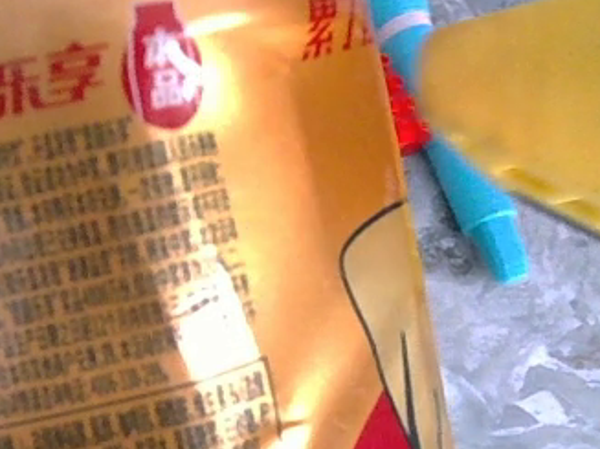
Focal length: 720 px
Prompt: Say how much deeper the point at column 479, row 182 sits than the amber bottle @ column 129, row 314. Tell me briefly.
Response: Roughly 0.386 meters farther from the camera.

Prompt: Could you estimate how far the point at column 439, row 123 is from the camera? Tell me briefly.
Response: Maybe 0.134 meters.

Prompt: Please report how much more distance separates the camera from the point at column 534, row 358 than from the point at column 88, row 153. Tell me briefly.
Response: 0.379 meters more distance.

